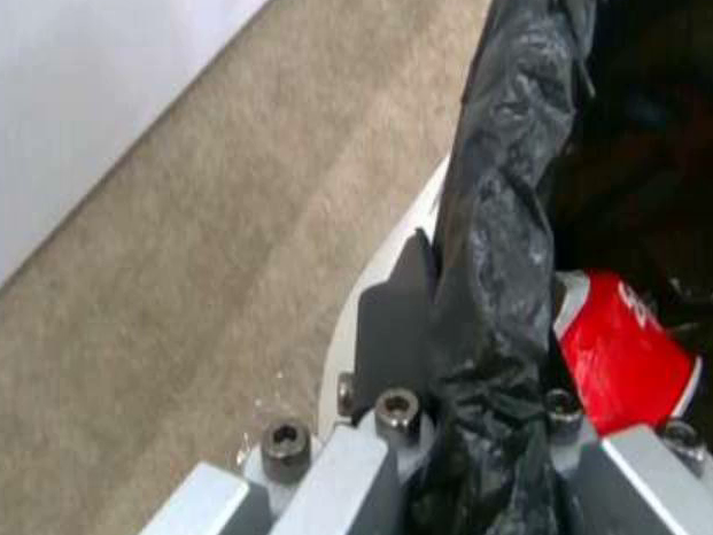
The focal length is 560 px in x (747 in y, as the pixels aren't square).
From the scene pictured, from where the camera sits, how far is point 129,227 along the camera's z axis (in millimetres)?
475

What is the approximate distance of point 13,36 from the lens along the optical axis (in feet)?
1.04

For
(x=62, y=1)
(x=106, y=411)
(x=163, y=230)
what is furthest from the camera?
(x=163, y=230)

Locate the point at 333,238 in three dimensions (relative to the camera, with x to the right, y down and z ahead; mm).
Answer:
(-19, -20, 515)

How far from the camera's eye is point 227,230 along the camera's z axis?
495mm

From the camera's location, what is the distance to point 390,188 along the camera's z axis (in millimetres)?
552

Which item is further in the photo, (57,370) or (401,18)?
(401,18)

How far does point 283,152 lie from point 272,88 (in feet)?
0.19

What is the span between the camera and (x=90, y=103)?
1.339 ft

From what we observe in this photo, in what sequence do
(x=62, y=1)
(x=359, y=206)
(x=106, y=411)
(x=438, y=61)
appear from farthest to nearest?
(x=438, y=61)
(x=359, y=206)
(x=106, y=411)
(x=62, y=1)

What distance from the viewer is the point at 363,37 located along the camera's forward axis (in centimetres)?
62.2

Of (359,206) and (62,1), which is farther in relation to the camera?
(359,206)

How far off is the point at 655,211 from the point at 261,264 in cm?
33.8

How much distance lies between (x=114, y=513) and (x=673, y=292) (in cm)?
36.2

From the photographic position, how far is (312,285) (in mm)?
492

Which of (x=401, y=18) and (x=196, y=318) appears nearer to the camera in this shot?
(x=196, y=318)

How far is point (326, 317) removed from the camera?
483mm

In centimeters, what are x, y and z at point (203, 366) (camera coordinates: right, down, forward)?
(-11.7, 5.8, 44.5)

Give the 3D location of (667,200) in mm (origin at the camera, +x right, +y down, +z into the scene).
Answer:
(121, -20, 212)

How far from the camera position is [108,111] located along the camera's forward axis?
43.3 cm

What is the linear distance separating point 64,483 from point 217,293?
0.488 ft

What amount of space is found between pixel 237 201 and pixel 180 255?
0.06 m

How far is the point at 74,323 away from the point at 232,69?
0.770 feet
